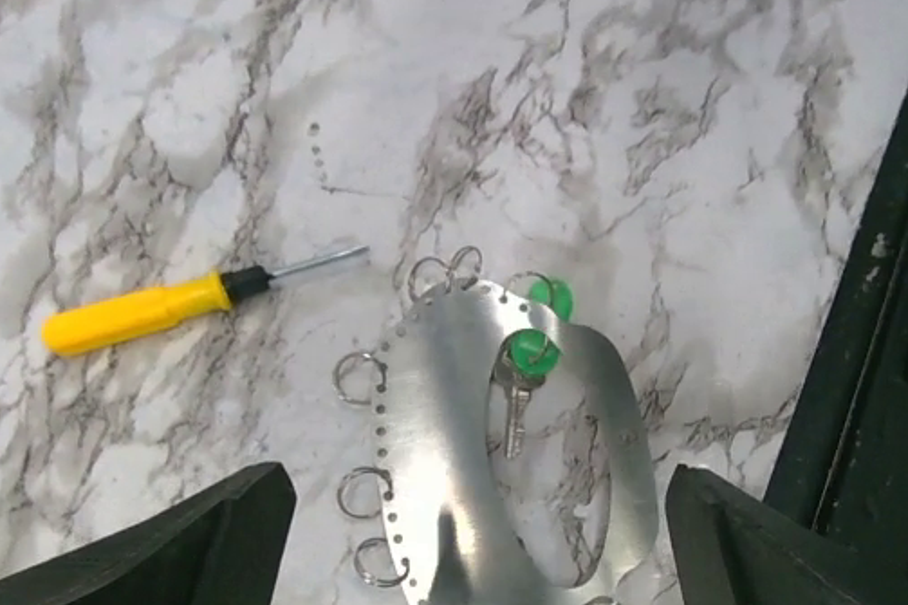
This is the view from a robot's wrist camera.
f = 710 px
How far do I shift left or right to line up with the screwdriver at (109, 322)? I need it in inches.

6.7 in to the left.

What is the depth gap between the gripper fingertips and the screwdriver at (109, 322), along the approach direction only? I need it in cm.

The screwdriver at (109, 322) is 14.1 cm ahead.

